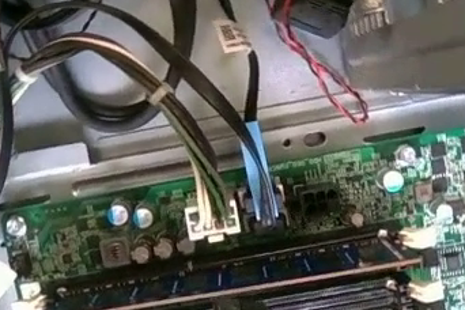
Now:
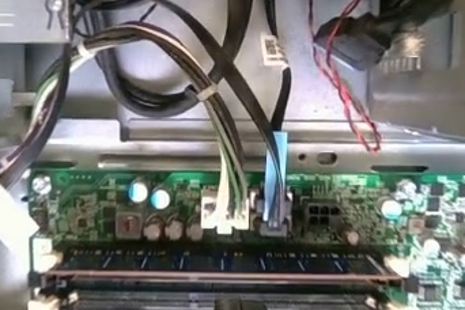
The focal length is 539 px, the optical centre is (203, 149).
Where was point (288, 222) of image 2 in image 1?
[284, 216]
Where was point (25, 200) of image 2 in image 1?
[3, 246]
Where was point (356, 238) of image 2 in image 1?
[361, 219]
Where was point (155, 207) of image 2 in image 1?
[139, 227]
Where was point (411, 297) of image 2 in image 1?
[433, 271]
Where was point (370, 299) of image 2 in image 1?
[390, 282]
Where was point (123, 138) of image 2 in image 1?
[93, 160]
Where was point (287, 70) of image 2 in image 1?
[252, 53]
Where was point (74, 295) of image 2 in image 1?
out of view
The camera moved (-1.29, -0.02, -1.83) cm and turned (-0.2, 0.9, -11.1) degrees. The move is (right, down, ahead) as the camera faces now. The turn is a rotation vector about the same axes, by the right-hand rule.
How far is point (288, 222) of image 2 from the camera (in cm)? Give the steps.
Match in image 1: (284, 216)
Lens distortion: small
Corrected for the turn = (284, 216) rotated by (0.2, -0.9, 11.1) degrees = (261, 227)
Parallax in x = 261 - 288 = -27 px
Pixels from centre = 261 - 203 = 58 px
Depth = (focal length * move right - pixels from centre * move ahead) / parallax = (539 * (-1.29) - 58 * (-1.83)) / (-27) = (-695.31 - (-106.14)) / (-27) = -589.17 / (-27) = 21.8 cm
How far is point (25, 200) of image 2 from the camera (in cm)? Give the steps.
Match in image 1: (3, 246)
Lens distortion: small
Corrected for the turn = (3, 246) rotated by (0.2, -0.9, 11.1) degrees = (-21, 203)
Parallax in x = -21 - 25 = -46 px
Pixels from centre = -21 - 203 = -224 px
Depth = (focal length * move right - pixels from centre * move ahead) / parallax = (539 * (-1.29) - (-224) * (-1.83)) / (-46) = (-695.31 - 409.92) / (-46) = -1105.23 / (-46) = 24.0 cm
